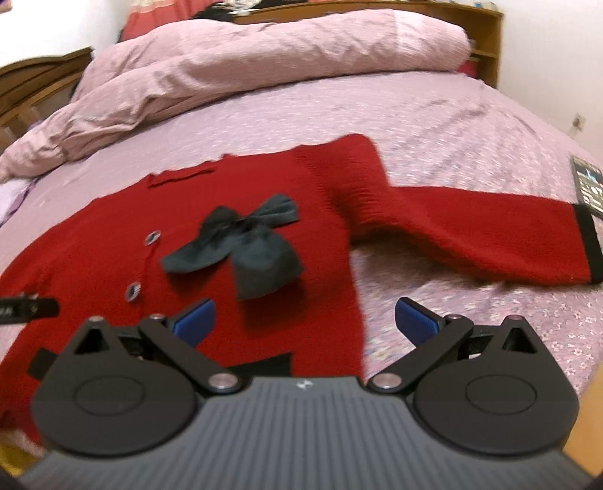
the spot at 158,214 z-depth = 349 mm
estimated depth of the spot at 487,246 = 232 mm
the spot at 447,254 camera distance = 213 mm
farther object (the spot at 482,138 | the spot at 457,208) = The spot at 482,138
